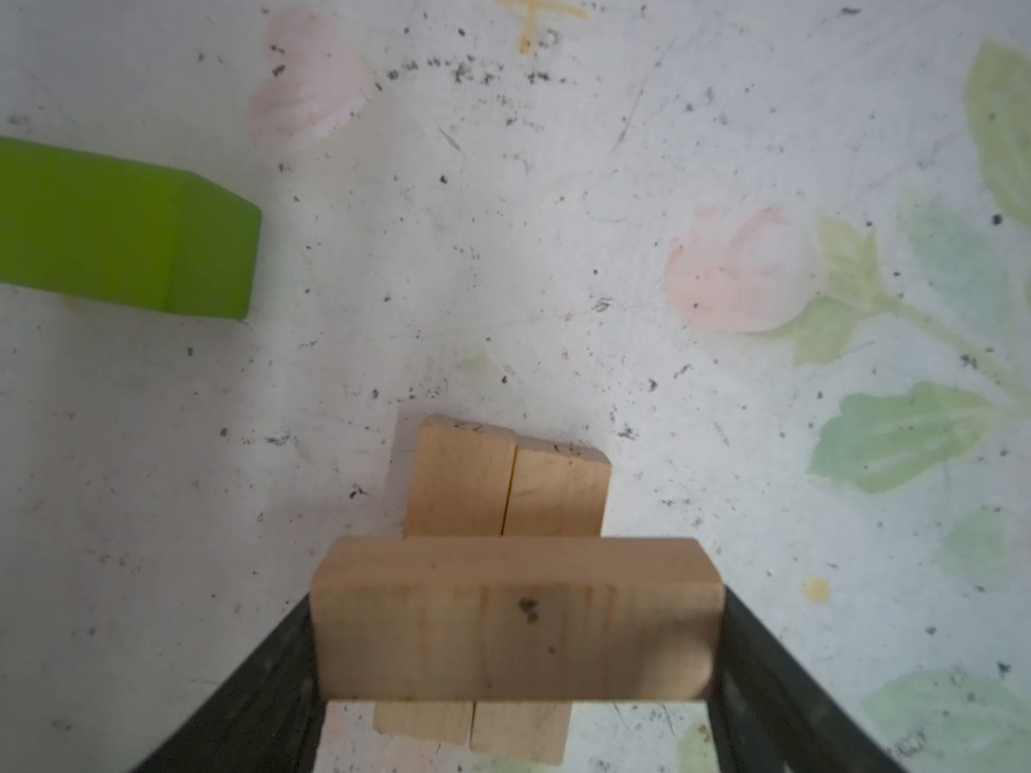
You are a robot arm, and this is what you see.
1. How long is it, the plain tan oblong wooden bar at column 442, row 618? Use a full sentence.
The estimated length of the plain tan oblong wooden bar at column 442, row 618 is 7.4 cm.
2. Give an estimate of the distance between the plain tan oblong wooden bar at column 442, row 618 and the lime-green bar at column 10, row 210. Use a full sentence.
A straight line from the plain tan oblong wooden bar at column 442, row 618 to the lime-green bar at column 10, row 210 would be 11.9 cm long.
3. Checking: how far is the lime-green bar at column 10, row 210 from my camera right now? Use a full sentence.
The estimated depth of the lime-green bar at column 10, row 210 from the camera is 9.6 cm.
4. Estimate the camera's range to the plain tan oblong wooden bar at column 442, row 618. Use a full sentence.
The distance between the lens and the plain tan oblong wooden bar at column 442, row 618 is 8.2 cm.
